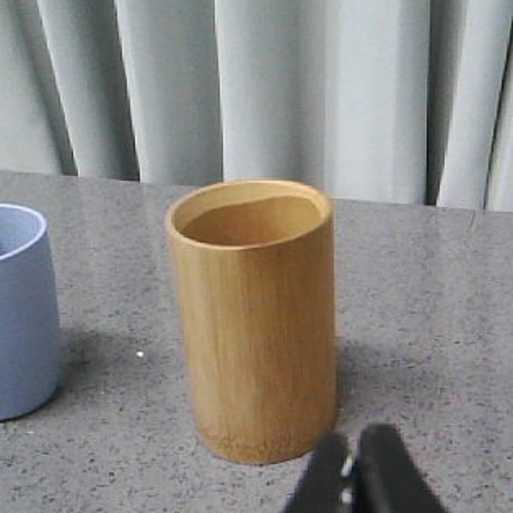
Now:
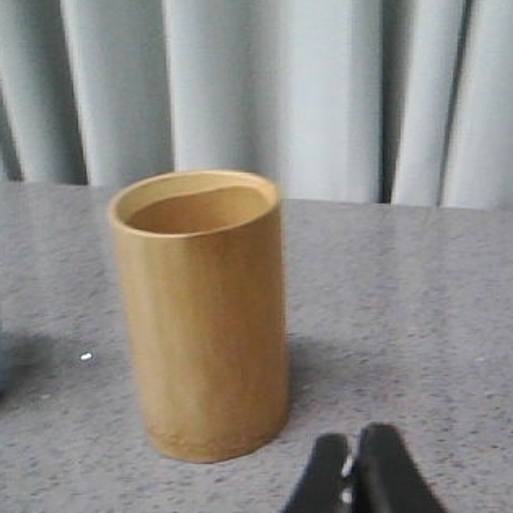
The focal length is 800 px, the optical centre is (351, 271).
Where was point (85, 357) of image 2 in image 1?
[138, 355]
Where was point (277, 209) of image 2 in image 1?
[329, 222]
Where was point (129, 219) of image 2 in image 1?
[184, 228]
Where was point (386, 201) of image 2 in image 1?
[432, 202]
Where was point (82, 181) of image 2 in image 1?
[133, 176]
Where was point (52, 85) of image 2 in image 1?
[106, 81]
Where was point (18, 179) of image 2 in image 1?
[72, 174]
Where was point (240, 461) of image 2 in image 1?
[289, 465]
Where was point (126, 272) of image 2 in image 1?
[185, 281]
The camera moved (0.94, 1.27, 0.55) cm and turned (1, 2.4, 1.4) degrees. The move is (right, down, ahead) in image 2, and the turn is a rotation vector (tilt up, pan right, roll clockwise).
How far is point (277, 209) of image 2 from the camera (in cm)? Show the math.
In image 1: (329, 222)
Lens distortion: small
Corrected for the turn = (329, 222) rotated by (-1, -2.4, -1.4) degrees = (294, 237)
Shift in y = 237 - 209 = 28 px
Pixels from centre = 237 - 271 = -34 px
Depth = (focal length * move down - pixels from centre * move ahead) / shift = (800 * 1.27 - (-34) * 0.55) / 28 = (1016 - (-18.7)) / 28 = 1034.7 / 28 = 37.0 cm
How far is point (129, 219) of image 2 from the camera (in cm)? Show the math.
In image 1: (184, 228)
Lens distortion: small
Corrected for the turn = (184, 228) rotated by (-1, -2.4, -1.4) degrees = (148, 246)
Shift in y = 246 - 219 = 27 px
Pixels from centre = 246 - 271 = -25 px
Depth = (focal length * move down - pixels from centre * move ahead) / shift = (800 * 1.27 - (-25) * 0.55) / 27 = (1016 - (-13.75)) / 27 = 1029.75 / 27 = 38.1 cm
